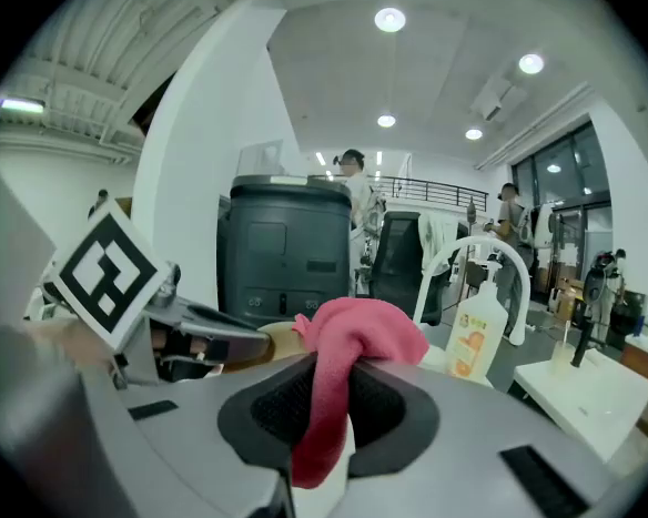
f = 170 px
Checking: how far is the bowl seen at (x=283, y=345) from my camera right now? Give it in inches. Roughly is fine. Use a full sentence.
The bowl seen at (x=283, y=345) lies at roughly 7 in from the camera.
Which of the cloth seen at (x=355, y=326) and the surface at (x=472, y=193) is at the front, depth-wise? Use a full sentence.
Of the cloth seen at (x=355, y=326) and the surface at (x=472, y=193), nearest the camera position is the cloth seen at (x=355, y=326).
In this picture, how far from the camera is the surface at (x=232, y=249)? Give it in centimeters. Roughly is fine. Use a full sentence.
From the viewpoint of this photo, the surface at (x=232, y=249) is 64 cm away.
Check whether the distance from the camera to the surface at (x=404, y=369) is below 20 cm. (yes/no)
yes
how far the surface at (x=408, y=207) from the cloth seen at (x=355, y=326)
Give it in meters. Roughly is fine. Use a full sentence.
Going straight from the surface at (x=408, y=207) to the cloth seen at (x=355, y=326) covers 5.79 m.
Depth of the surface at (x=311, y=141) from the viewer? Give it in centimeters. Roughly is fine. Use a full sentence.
In camera coordinates, the surface at (x=311, y=141) has a depth of 537 cm.
